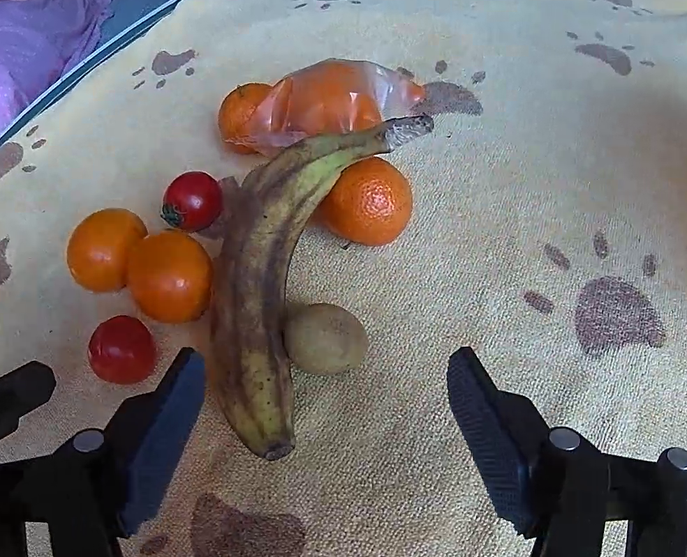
[INFO] estimated depth of point 10,134 (inches): 12.9
[INFO] lens-to-point 669,300 distance (inches): 6.1
[INFO] true distance point 547,456 to point 669,300 (inches): 5.4
[INFO] Euclidean point 10,109–point 205,334 (inches): 47.8
